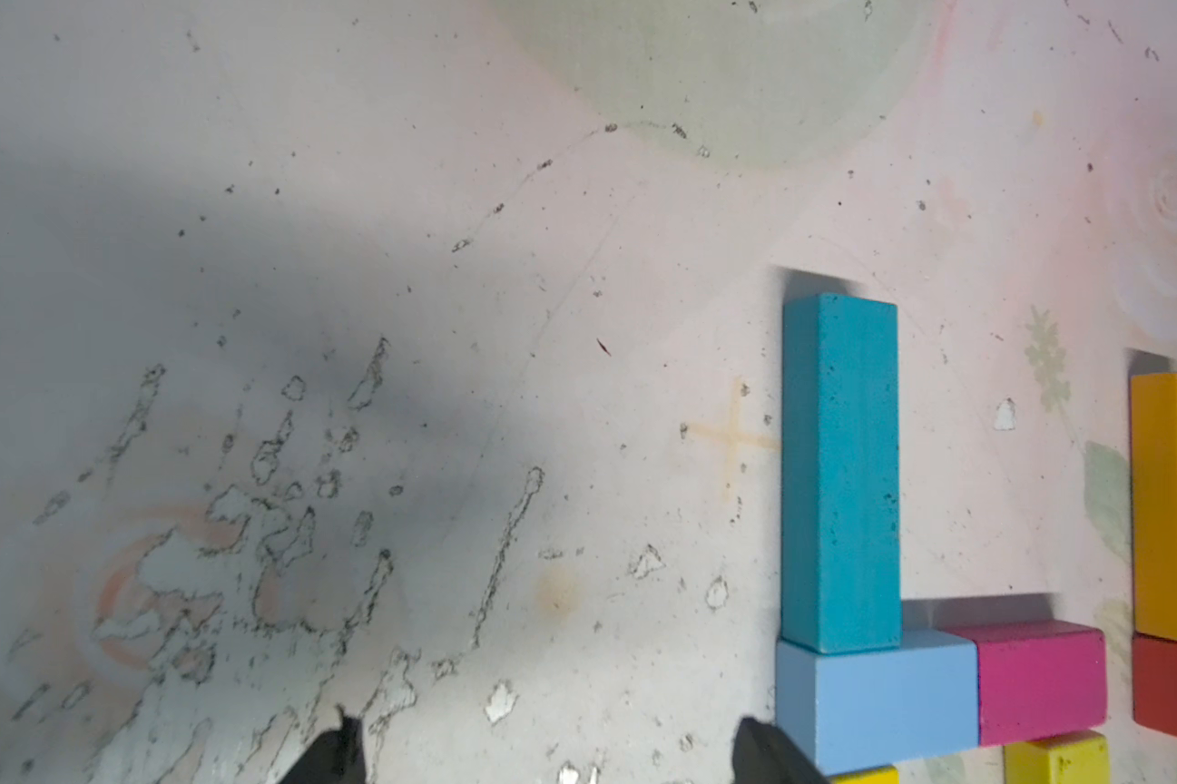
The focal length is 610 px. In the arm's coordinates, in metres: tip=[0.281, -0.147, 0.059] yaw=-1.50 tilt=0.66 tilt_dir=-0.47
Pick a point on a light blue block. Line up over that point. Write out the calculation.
Light blue block: pixel (873, 694)
Going straight down, the gripper lands at: (473, 630)
Gap right in the picture ≈ 0.102 m
Gap up in the picture ≈ -0.021 m
Picture right, in the arm's axes = (cos(yaw), sin(yaw)) = (cos(-1.50), sin(-1.50)) = (0.071, -0.997)
Picture up, in the arm's axes = (-sin(yaw), cos(yaw)) = (0.997, 0.071)
Move = gap right × picture right + gap up × picture up = 0.102 × (0.071, -0.997) + (-0.021) × (0.997, 0.071) = (-0.014, -0.103) m
Target = tip + move = (0.281, -0.147) + (-0.014, -0.103) = (0.267, -0.250) m
Length of the move = √((-0.014)² + (-0.103)²) = 0.104 m
Lined up already (within 0.02 m)? 0.104 ≥ 0.02, so no
